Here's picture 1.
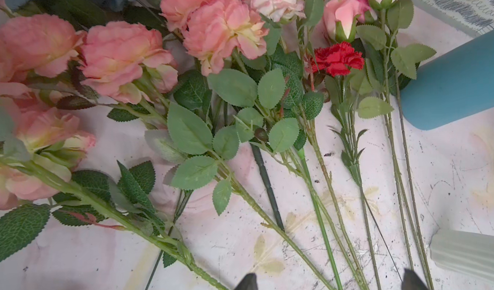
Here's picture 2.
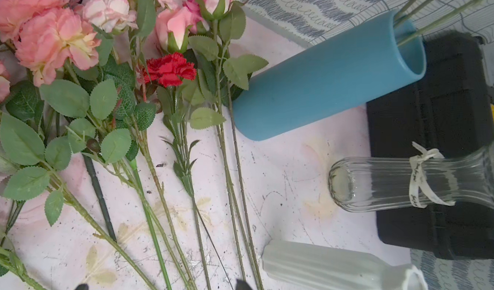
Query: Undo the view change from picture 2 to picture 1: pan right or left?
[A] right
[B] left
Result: [A]
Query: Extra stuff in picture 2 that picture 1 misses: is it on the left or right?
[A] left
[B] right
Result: [B]
